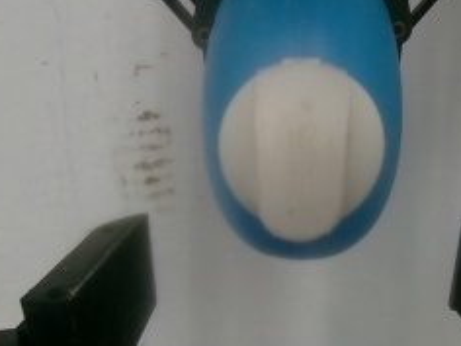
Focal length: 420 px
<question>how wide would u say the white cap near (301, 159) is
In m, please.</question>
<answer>Roughly 0.032 metres.</answer>
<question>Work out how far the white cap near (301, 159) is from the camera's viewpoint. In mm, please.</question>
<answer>The white cap near (301, 159) sits about 77 millimetres away.</answer>
